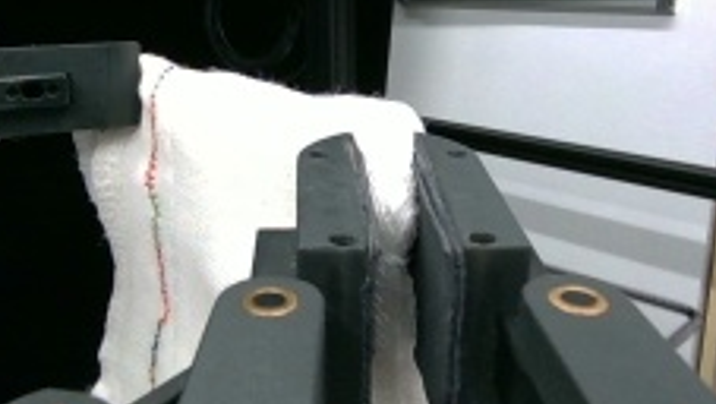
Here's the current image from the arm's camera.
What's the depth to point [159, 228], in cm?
Its depth is about 17.5 cm.
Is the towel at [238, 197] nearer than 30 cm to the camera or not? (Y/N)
Y
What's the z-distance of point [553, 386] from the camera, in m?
It's roughly 0.065 m from the lens.
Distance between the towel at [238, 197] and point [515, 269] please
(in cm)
roughly 8.1 cm
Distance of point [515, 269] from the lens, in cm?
About 8.1 cm.
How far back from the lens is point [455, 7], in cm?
Estimated at 154.4 cm.
